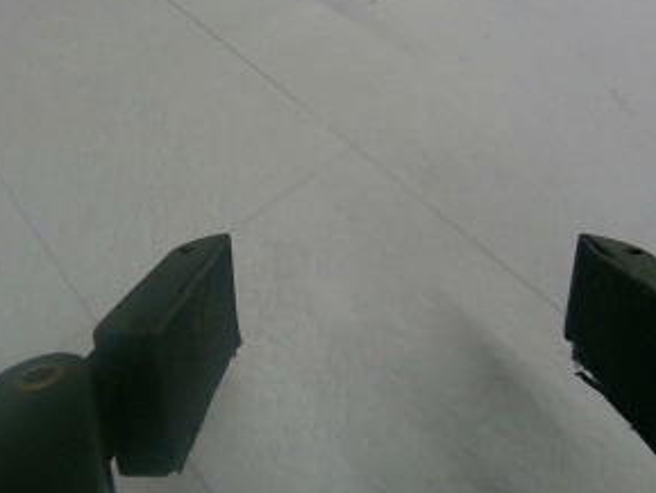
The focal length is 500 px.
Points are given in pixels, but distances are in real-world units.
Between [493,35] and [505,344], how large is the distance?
13.1 centimetres

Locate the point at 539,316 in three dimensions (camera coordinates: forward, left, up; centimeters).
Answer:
(13.3, -5.9, -2.0)

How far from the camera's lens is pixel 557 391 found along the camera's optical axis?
4.84 inches

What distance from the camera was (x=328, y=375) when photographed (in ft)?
0.42

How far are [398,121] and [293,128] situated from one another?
1.44 inches

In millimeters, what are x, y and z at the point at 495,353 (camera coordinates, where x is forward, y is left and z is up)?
(129, -45, -28)

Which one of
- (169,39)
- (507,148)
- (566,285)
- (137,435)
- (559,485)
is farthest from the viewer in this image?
(169,39)

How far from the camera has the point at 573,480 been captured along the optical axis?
0.11 metres

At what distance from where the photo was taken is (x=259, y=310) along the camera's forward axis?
13.8 cm

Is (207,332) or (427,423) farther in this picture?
(427,423)

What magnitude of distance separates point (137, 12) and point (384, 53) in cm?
10.6

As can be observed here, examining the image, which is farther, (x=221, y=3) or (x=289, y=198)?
(x=221, y=3)

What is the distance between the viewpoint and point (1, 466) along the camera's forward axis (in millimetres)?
52

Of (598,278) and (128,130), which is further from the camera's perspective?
(128,130)

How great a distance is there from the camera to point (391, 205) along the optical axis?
0.15 metres

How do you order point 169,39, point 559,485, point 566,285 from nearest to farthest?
1. point 559,485
2. point 566,285
3. point 169,39

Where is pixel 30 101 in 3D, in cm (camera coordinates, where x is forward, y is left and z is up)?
(18.3, 10.7, 5.3)

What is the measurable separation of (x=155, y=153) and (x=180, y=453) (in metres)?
0.12

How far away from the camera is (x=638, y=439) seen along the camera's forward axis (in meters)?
0.12

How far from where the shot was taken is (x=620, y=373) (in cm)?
8.1

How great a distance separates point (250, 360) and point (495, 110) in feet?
0.40

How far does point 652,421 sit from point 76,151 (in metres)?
0.18

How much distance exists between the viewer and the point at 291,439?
0.12m
